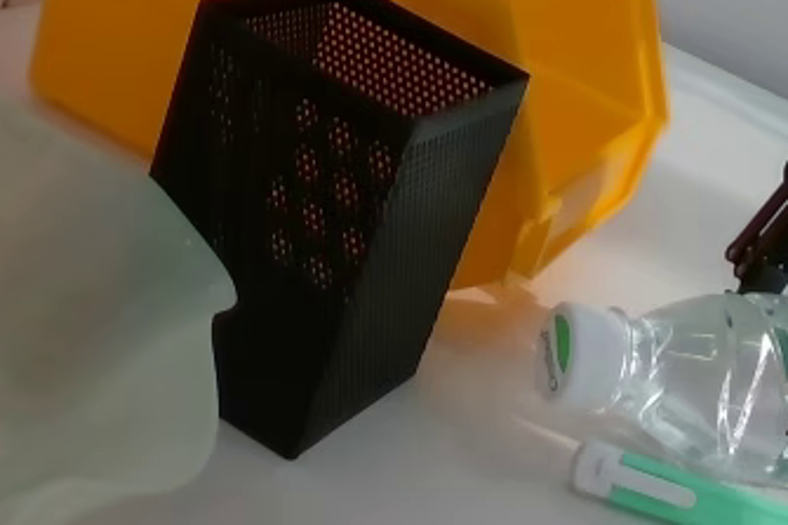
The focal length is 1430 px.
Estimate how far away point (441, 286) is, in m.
0.431
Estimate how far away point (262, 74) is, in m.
0.369
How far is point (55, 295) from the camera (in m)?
0.376
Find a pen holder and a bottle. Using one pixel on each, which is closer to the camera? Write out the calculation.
Pen holder: at (337, 128), depth ≈ 36.3 cm
Bottle: at (713, 375), depth ≈ 44.0 cm
Comparison: 36.3 < 44.0
Closer to the camera: pen holder
